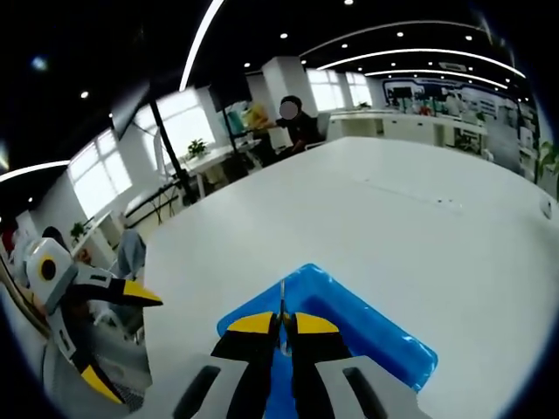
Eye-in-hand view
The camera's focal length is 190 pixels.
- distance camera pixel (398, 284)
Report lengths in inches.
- roughly 7.5 in
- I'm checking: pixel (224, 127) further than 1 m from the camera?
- yes
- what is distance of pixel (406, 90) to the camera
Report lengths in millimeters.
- roughly 2837 mm
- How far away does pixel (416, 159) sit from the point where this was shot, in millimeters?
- roughly 498 mm
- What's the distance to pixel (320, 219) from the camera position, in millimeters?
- roughly 355 mm
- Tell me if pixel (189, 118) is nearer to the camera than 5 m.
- yes
